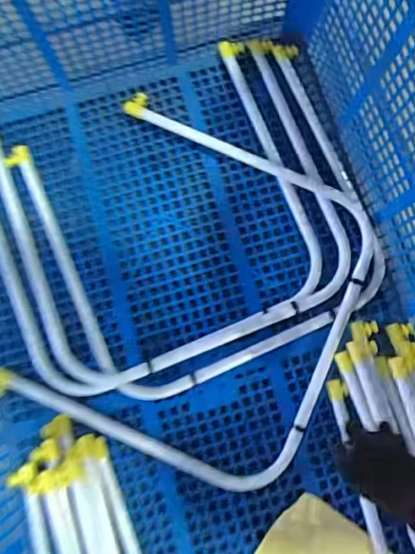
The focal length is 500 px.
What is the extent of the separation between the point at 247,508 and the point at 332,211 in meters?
0.435

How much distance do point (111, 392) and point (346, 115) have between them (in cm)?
53.4

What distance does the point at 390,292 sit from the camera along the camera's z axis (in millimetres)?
758

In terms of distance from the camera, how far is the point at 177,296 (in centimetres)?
75.2

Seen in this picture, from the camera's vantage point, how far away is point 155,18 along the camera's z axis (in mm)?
681

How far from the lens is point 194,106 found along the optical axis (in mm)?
797

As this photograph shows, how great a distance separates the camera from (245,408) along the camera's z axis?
72.6 centimetres

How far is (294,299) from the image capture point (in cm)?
72.6

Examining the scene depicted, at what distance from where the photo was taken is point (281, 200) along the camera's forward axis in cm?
77.5

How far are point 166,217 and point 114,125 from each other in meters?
0.176

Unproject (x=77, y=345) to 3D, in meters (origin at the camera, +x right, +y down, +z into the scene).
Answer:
(-0.189, 0.098, 0.736)

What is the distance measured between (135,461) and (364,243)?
45.1 centimetres

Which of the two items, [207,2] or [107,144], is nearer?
[207,2]

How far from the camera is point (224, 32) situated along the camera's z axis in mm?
764

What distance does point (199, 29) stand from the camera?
73.4cm

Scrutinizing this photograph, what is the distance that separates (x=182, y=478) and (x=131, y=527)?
0.097 metres

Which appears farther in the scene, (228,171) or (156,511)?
(228,171)

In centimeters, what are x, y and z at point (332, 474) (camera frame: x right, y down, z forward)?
(17.3, 27.2, 71.3)

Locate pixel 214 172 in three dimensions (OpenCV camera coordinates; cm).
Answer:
(1.1, -16.5, 78.0)

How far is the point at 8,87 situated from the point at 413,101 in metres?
0.565
